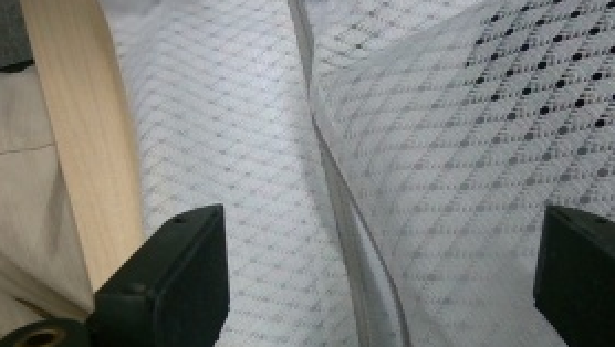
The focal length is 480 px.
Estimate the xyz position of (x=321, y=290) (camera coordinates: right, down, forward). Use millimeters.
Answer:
(5, 39, 159)

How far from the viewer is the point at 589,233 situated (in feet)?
0.28

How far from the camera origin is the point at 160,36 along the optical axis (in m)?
0.20

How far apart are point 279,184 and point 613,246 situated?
0.375 ft

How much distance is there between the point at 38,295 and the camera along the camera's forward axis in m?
0.24

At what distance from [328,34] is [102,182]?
0.11 metres

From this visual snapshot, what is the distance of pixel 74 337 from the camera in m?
0.07

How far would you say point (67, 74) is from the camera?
226 millimetres

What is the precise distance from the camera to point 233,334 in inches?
6.23

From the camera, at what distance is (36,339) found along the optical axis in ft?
0.22

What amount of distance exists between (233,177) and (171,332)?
10.9 cm

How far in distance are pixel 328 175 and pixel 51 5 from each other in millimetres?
165

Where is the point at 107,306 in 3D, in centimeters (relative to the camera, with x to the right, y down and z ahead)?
(-2.8, 1.9, 6.8)

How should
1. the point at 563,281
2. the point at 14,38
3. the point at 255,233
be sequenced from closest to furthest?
the point at 563,281, the point at 255,233, the point at 14,38

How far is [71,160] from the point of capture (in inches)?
8.27

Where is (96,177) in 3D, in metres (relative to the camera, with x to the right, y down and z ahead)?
(-0.087, 0.002, 0.205)

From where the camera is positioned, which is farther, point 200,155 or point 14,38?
point 14,38

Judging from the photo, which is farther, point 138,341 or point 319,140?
point 319,140

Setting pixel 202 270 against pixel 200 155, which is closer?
pixel 202 270

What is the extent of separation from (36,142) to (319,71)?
15.2 centimetres

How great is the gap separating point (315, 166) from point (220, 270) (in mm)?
85

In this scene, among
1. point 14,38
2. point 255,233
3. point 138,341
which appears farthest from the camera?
point 14,38

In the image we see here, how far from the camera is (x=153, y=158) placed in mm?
187
